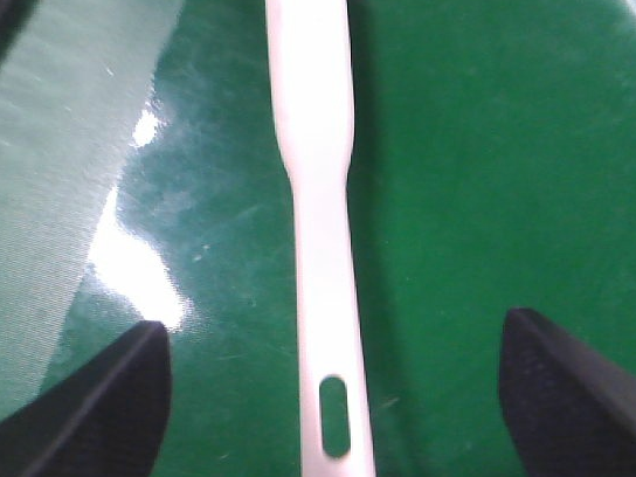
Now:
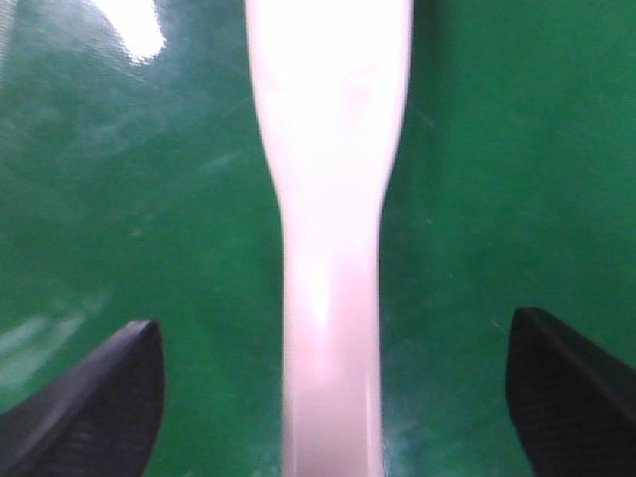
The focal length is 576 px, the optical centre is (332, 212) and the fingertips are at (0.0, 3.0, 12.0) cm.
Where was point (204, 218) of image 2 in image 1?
[241, 246]
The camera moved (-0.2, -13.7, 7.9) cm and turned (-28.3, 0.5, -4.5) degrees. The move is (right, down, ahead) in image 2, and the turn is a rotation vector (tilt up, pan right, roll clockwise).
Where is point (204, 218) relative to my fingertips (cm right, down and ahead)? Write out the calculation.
In image 1: (241, 246)
Lens distortion: small
Corrected for the turn = (241, 246) rotated by (28.3, -0.5, 4.5) degrees = (236, -64)
Disparity in y = -64 - 218 = -282 px
Pixels from centre = -64 - 212 = -276 px
Depth = (focal length * move down - pixels from centre * move ahead) / disparity = (576 * (-13.7) - (-276) * 7.9) / (-282) = (-7891.2 - (-2180.4)) / (-282) = -5710.8 / (-282) = 20.3 cm
Right of the camera = (x - centre x) * depth / focal length = (204 - 332) * 20.3 / 576 = -4.5 cm
Down from the camera = (y - centre y) * depth / focal length = (218 - 212) * 20.3 / 576 = 0.2 cm
From the fingertips = (right, down, depth) - fingertips = (-4.5, 0.2, 20.3) - (0.0, 3.0, 12.0) = (-4.5, -2.8, 8.3) cm
Would the fingertips close on that exact spot? no
